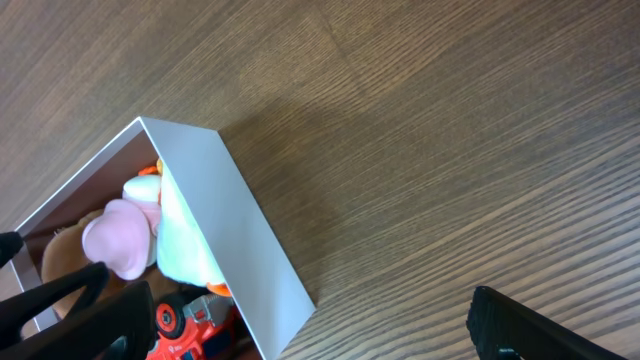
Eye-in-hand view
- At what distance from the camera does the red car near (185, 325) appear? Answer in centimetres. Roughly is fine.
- Around 25 cm.
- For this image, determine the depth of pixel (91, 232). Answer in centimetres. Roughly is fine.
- Pixel (91, 232) sits about 27 cm away.
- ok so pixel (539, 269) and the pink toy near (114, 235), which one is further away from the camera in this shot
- The pink toy near (114, 235) is further away.
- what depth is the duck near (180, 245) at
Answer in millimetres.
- Roughly 247 mm from the viewpoint.
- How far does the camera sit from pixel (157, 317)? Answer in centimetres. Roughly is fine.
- The camera is 26 cm from pixel (157, 317).
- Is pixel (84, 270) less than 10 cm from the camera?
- Nope
